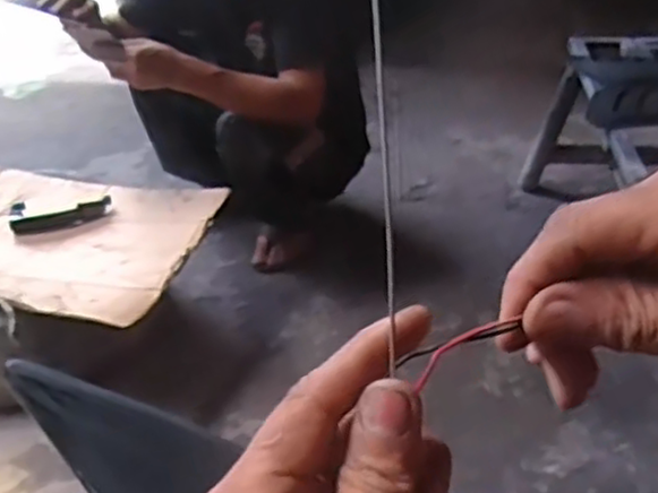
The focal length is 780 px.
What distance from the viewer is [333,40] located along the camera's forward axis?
164.2cm

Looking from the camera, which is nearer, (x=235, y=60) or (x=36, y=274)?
(x=36, y=274)

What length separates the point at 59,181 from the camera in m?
1.552

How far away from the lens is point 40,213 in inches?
56.52

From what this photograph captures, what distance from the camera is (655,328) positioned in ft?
0.795

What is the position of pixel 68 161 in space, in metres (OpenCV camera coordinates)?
(-0.792, -0.260, 2.363)

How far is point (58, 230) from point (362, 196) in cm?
76.7

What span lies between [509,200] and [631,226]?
5.552 feet

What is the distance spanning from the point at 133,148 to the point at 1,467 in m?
1.358

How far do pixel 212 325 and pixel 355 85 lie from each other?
59.4 centimetres

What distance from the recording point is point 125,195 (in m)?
1.489

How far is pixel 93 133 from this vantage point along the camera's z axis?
7.812 feet

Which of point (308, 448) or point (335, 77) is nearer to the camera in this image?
point (308, 448)

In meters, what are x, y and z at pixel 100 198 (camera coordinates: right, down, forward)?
(-0.434, -0.091, 1.475)

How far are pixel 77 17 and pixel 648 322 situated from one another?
4.118 feet

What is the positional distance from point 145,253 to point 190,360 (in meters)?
0.245

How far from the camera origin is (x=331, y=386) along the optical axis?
24.5 centimetres

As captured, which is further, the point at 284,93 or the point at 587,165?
the point at 587,165

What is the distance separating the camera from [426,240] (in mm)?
2046

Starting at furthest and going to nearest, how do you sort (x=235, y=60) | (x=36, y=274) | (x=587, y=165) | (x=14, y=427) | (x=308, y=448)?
(x=587, y=165) → (x=235, y=60) → (x=36, y=274) → (x=14, y=427) → (x=308, y=448)

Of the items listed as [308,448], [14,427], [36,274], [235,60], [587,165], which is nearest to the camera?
[308,448]

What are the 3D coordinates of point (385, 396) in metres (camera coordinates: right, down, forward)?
(0.017, 0.046, 0.240)

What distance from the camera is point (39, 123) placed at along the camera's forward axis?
2.364 meters
